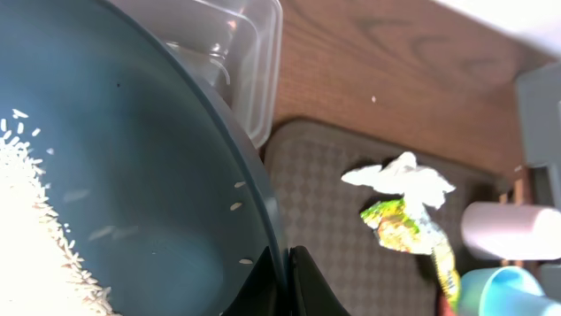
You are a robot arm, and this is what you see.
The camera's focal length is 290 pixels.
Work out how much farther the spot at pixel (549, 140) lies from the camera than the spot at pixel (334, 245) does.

14.5 centimeters

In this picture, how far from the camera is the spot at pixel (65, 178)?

13.8 centimeters

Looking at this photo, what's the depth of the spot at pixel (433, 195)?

33.3 centimeters

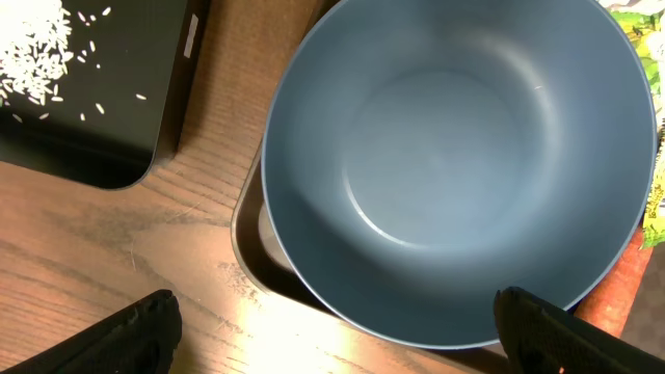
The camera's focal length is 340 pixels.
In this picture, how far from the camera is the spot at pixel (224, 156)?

21.8 centimeters

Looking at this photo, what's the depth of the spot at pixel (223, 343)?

24.1 centimeters

